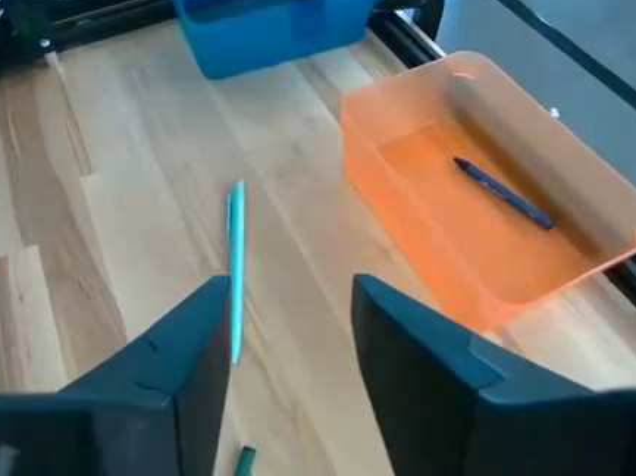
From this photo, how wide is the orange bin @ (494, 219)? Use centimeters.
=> My estimate is 14.1 centimeters.
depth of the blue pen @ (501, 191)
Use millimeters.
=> The depth is 368 millimeters.
